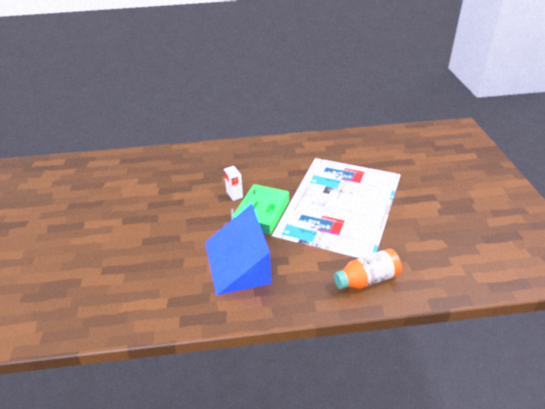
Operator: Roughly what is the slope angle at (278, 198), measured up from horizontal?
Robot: about 1 degree
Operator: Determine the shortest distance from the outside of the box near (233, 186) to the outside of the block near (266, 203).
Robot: about 0.020 m
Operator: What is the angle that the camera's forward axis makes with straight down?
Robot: about 50 degrees
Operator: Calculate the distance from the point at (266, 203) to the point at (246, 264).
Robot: about 0.201 m
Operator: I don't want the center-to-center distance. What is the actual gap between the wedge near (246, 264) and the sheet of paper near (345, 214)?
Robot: about 0.033 m
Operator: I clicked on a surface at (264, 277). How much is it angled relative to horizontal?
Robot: about 90 degrees
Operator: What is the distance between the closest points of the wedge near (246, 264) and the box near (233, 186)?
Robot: about 0.116 m
